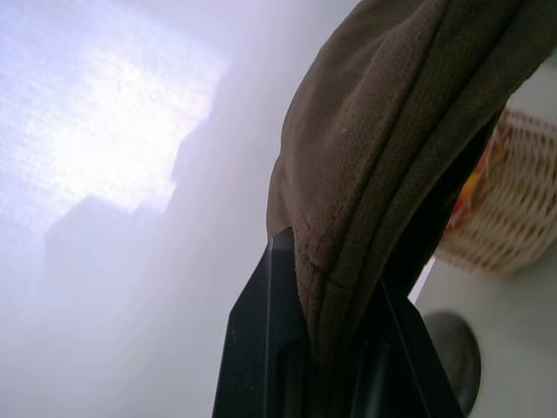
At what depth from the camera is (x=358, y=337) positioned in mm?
62

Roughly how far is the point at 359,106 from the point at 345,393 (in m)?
0.054

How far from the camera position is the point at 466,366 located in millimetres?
384

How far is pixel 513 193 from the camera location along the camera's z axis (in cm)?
33.3

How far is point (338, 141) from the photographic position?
6.6cm

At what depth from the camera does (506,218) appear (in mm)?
342

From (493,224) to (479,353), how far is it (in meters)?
0.153

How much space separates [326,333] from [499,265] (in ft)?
1.298

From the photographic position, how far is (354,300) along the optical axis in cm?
6.1

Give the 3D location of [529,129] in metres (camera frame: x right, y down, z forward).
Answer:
(0.255, -0.082, 0.343)

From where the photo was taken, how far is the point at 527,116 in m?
0.359

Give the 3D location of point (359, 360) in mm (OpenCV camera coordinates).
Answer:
(15, 28, 62)

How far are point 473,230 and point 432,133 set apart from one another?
0.353 metres

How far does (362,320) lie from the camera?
0.206ft

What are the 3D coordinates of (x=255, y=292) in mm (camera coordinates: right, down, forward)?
(-4, 15, 65)

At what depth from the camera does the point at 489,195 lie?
33.8 cm

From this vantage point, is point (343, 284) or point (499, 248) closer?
point (343, 284)

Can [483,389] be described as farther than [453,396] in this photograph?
Yes

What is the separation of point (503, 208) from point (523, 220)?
0.077ft
